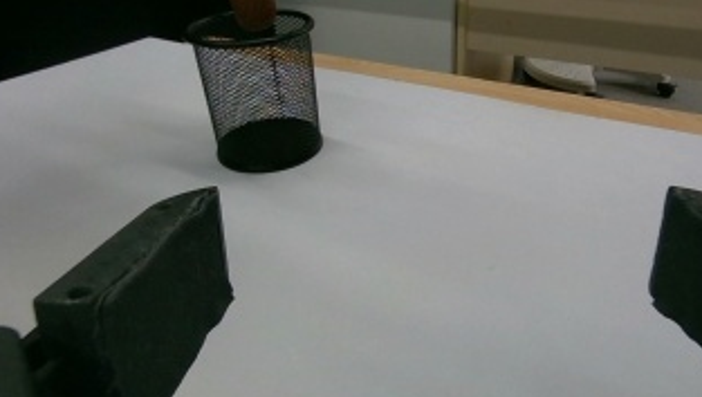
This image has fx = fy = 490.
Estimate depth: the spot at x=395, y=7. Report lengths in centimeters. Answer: 157 cm
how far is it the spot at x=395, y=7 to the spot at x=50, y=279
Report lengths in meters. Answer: 1.49 m
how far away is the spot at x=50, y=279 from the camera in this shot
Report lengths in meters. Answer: 0.28 m
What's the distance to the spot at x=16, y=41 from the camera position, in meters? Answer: 0.93 m
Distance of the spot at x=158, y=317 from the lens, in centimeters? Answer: 7 cm
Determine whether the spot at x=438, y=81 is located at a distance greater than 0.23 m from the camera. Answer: yes
